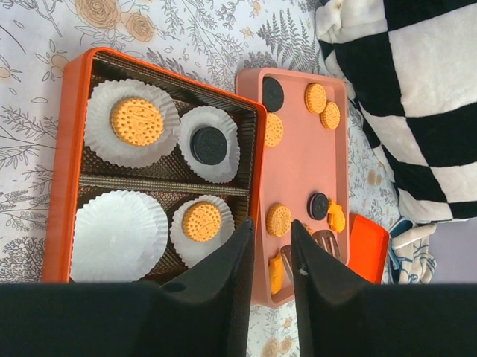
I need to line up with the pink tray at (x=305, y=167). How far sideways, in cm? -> right by 4.7
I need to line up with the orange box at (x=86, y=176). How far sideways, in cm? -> left by 15.2
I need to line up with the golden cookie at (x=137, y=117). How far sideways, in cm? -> left by 13.5
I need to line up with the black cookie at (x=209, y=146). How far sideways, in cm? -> left by 7.9
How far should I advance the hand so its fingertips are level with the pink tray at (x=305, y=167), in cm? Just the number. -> 27.4
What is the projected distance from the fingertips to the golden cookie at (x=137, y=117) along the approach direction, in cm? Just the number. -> 16.7
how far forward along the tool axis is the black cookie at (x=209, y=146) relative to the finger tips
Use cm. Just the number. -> 19.4
